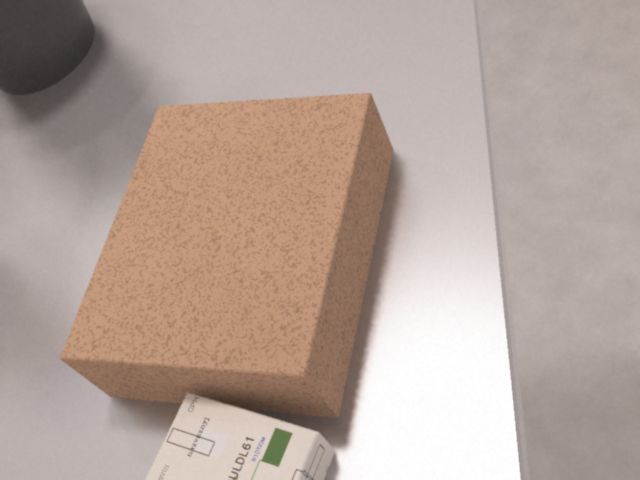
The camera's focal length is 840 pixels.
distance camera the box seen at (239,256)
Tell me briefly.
Somewhere near 428 mm.
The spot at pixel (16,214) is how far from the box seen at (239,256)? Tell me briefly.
Close to 230 mm.
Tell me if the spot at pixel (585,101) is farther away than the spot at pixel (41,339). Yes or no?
Yes
